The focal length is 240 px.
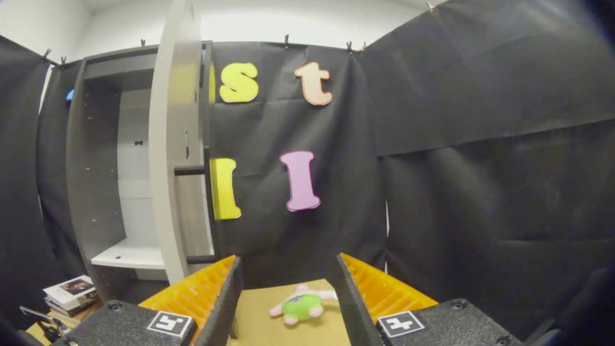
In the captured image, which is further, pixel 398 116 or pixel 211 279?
pixel 398 116

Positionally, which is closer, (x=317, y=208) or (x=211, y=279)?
(x=211, y=279)

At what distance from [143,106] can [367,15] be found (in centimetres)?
177.4

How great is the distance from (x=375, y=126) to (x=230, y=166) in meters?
0.755

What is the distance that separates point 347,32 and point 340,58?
37.9 centimetres

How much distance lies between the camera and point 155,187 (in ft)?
0.516

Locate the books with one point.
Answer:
[70, 294]

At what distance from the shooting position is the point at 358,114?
3.865 feet

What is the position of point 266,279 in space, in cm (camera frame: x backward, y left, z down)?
(-105.4, 19.2, 60.5)

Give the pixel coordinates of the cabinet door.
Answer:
(177,124)

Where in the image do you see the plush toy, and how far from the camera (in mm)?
(301, 305), 691 mm

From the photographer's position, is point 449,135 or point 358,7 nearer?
point 449,135

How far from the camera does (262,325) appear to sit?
2.170 ft

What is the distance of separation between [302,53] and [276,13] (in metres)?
0.489

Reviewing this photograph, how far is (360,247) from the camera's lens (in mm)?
1174

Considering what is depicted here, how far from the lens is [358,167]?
1162mm

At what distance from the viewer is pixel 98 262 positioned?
0.398m

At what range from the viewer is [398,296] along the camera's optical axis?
9.2 centimetres

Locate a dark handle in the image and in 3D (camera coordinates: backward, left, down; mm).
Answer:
(192, 171), at (-194, 103, -1)

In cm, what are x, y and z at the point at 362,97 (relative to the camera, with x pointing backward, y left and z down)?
(-118.2, -30.1, -45.0)

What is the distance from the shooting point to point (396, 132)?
1039 millimetres
